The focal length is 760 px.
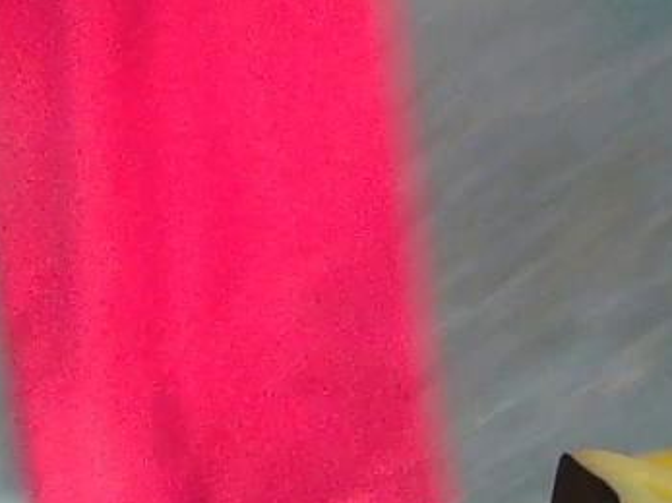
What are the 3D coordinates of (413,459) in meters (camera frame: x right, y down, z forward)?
(0.034, 0.094, 0.357)

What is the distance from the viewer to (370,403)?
0.341 meters

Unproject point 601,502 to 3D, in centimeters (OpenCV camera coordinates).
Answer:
(2.6, 2.5, 8.0)

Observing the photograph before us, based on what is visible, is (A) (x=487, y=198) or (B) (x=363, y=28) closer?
(B) (x=363, y=28)

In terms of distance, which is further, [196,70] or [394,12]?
[394,12]

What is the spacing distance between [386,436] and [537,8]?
0.225m

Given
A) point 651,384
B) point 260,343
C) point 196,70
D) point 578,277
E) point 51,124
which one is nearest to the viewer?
point 51,124

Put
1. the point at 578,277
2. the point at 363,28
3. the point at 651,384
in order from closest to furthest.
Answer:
the point at 363,28
the point at 578,277
the point at 651,384

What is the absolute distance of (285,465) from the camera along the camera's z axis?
0.314 meters

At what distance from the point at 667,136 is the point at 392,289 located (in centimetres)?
21.5

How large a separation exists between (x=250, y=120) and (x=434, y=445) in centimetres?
17.5

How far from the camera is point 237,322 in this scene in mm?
299

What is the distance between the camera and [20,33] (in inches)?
9.75

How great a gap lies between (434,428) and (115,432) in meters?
0.155

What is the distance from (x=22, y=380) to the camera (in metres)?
0.257

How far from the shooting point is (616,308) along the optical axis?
43.6 cm

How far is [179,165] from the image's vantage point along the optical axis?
0.282 m

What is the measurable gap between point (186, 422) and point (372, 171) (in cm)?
13.3

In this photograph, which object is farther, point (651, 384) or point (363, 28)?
point (651, 384)

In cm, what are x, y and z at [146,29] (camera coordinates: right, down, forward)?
(-6.9, -8.1, 26.8)

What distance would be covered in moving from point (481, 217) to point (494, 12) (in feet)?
0.331

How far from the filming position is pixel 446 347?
367 millimetres

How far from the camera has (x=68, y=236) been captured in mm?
261
